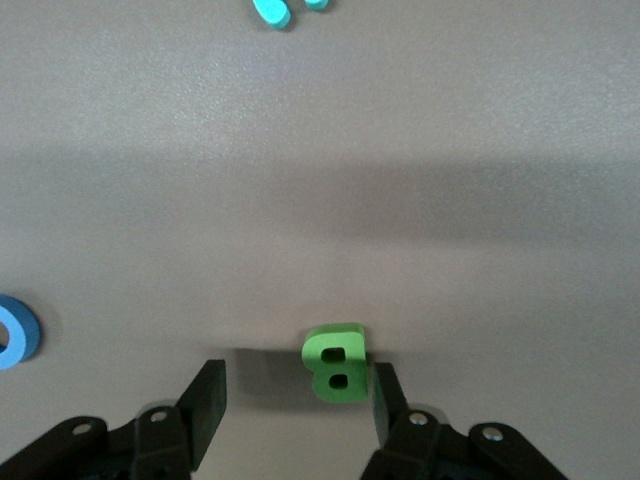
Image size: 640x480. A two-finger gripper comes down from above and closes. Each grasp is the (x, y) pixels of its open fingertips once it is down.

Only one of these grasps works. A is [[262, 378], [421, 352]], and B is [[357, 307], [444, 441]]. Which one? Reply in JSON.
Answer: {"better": "A", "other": "slips"}

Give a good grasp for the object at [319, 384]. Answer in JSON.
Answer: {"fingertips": [[282, 365], [394, 356]]}

